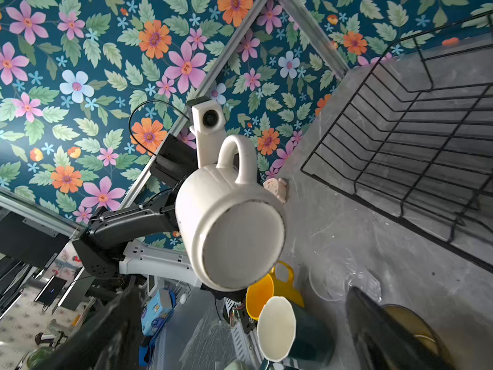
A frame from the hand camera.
<question>Please estimate how far the white mug near [230, 215] lies ahead of the gripper tips along its pointing axis. In millimeters, please. Roughly is fine.</question>
<answer>57 mm.</answer>
<question>lateral/vertical alignment correction for the white mug near [230, 215]
In millimeters, please. Roughly is fine.</question>
<answer>Left 5 mm; up 1 mm.</answer>
<question>Looking at the image, how far left or right of the fingertips is the yellow mug near [281, 288]? In millimeters, please. Roughly is fine.</question>
<answer>Right 84 mm.</answer>
<question>How far ahead, along the approach direction, is the yellow mug near [281, 288] from the gripper fingers? In millimeters, please. Roughly is fine.</question>
<answer>214 mm.</answer>
